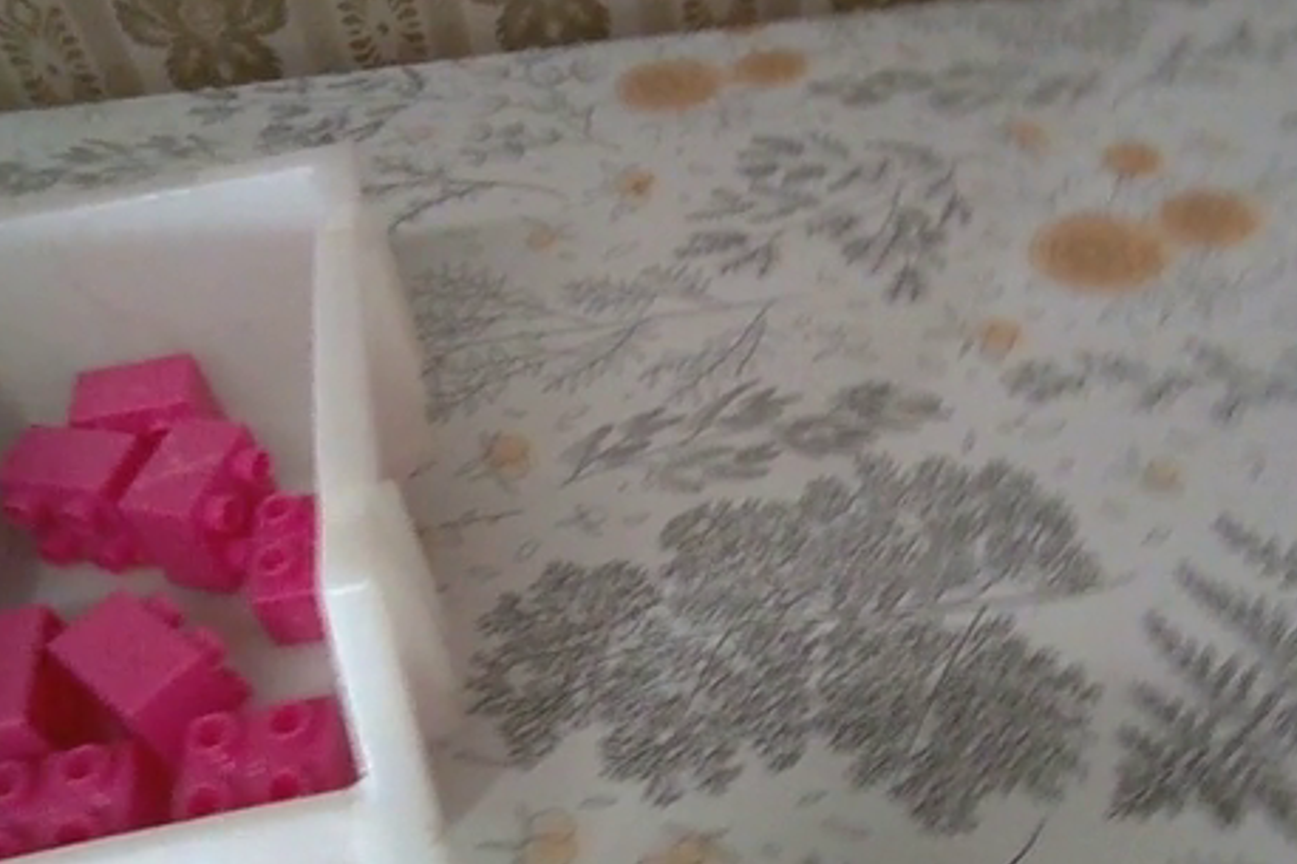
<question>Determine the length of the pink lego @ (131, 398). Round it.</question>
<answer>3 cm.</answer>
